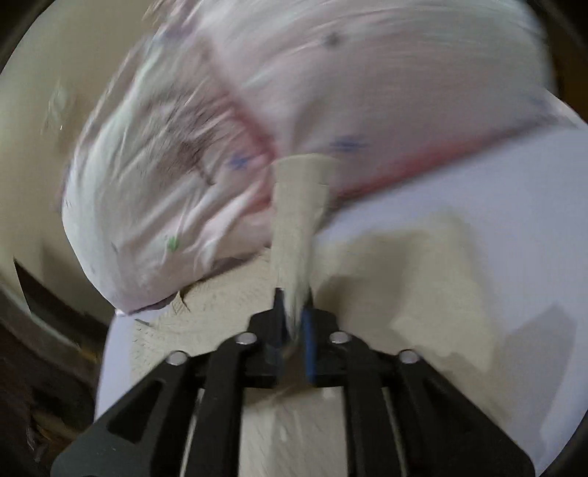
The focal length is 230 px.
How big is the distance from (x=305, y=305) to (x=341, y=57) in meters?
0.180

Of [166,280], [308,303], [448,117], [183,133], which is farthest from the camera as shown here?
[166,280]

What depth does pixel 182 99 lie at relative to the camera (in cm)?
17.8

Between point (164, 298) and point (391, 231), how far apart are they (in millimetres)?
340

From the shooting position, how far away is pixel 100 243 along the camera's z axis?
254 millimetres

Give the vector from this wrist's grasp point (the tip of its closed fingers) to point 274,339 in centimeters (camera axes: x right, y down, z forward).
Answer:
(-0.7, 0.3, -4.3)

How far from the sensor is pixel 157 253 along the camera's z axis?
0.255 meters

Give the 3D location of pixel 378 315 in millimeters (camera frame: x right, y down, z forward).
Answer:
(68, 55, 154)

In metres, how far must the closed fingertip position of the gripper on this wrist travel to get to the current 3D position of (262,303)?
0.100

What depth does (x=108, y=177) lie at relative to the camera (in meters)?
0.200

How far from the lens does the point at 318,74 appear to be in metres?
0.143

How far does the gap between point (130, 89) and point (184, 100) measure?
0.251 feet

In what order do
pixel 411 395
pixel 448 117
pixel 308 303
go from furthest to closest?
pixel 448 117 → pixel 308 303 → pixel 411 395

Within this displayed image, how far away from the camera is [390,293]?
0.159 meters

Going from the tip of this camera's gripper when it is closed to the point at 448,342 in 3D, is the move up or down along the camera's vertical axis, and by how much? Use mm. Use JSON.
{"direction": "down", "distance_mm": 31}

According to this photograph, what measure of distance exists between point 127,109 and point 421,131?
0.303 meters

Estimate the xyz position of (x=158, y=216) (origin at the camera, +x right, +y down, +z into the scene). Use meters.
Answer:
(-0.151, -0.031, 0.232)

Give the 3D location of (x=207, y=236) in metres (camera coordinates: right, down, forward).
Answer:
(-0.092, -0.008, 0.244)

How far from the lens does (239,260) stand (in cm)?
26.6

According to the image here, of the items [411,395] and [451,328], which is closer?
[411,395]

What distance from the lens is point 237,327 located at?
0.220 metres

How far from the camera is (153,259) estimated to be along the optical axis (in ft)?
0.858

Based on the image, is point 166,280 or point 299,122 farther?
point 166,280

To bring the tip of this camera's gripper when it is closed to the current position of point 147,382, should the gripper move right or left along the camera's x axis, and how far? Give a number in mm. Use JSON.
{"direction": "left", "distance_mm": 50}

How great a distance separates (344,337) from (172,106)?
24.5 cm

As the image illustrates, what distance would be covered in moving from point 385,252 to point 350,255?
34 mm

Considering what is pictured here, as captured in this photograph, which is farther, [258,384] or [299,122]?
[299,122]
